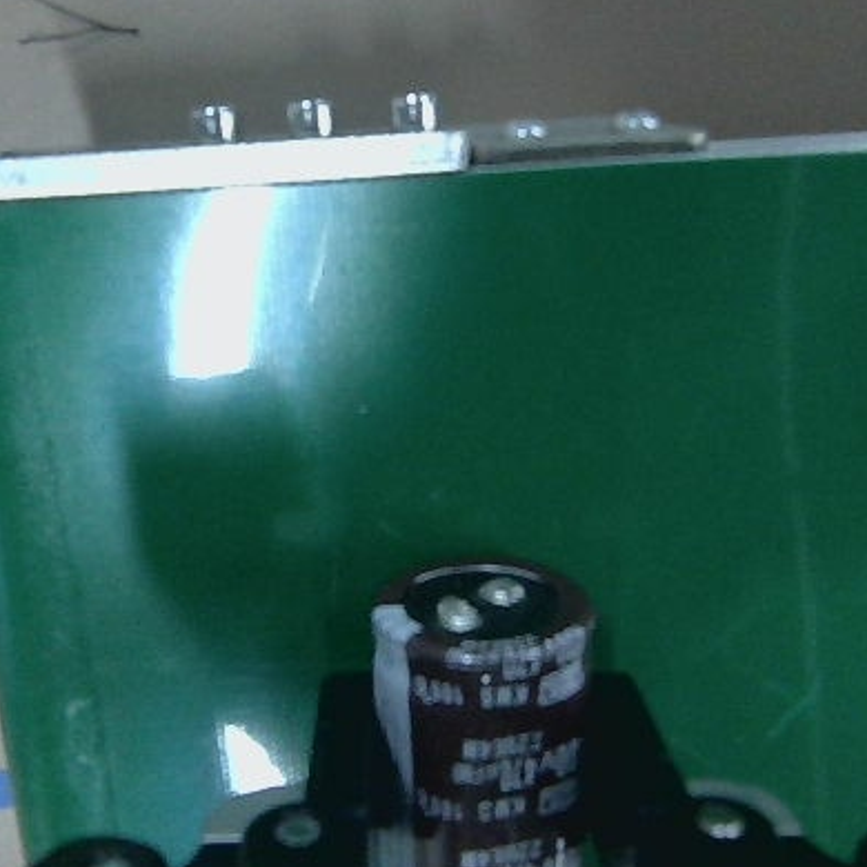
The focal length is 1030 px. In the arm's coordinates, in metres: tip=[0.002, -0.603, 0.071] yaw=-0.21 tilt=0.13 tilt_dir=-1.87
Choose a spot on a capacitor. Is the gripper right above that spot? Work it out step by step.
Capacitor: at (494, 714)
Where the gripper would land: (474, 737)
Offset right in the picture ≈ 0.001 m
Offset up in the picture ≈ 0.020 m
Picture right, in the arm's axes = (cos(yaw), sin(yaw)) = (cos(-0.21), sin(-0.21)) = (0.978, -0.208)
Picture up, in the arm's axes = (-sin(yaw), cos(yaw)) = (0.208, 0.978)
Move = offset right × picture right + offset up × picture up = 0.001 × (0.978, -0.208) + 0.020 × (0.208, 0.978) = (0.005, 0.019) m
Goal = tip + move = (0.002, -0.603) + (0.005, 0.019) = (0.007, -0.584) m
Length of the move = √(0.005² + 0.019²) = 0.01965 m
Lined up (within 0.02 m)? 0.01965 < 0.02, so yes
